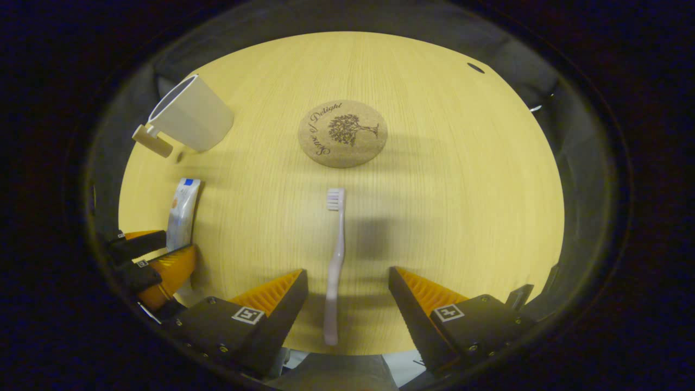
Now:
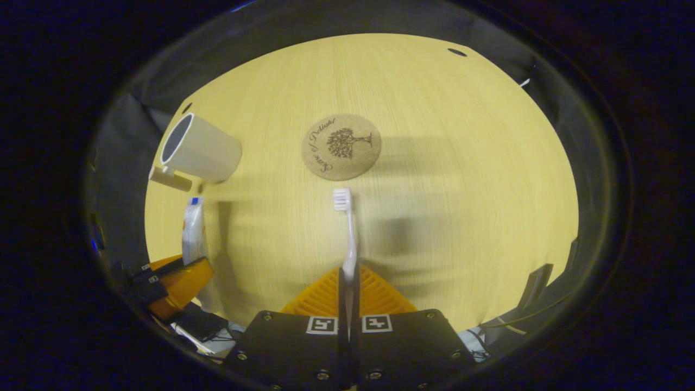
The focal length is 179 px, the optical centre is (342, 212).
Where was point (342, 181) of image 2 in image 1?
[338, 169]
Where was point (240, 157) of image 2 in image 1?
[230, 129]
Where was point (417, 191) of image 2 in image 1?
[417, 193]
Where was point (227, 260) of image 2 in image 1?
[195, 241]
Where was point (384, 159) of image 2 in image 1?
[387, 153]
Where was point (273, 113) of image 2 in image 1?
[278, 88]
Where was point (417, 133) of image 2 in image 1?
[425, 134]
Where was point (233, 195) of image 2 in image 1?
[212, 168]
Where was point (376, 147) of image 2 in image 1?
[381, 139]
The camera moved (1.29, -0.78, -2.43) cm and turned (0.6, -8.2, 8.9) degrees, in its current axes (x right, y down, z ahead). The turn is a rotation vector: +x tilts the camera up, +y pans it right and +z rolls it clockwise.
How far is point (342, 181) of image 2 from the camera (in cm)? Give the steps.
Match in image 1: (338, 169)
Lens distortion: too large to triangulate
Depth ≈ 19.7 cm
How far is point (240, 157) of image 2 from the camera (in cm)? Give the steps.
Match in image 1: (230, 129)
Lens distortion: too large to triangulate
Depth ≈ 22.2 cm
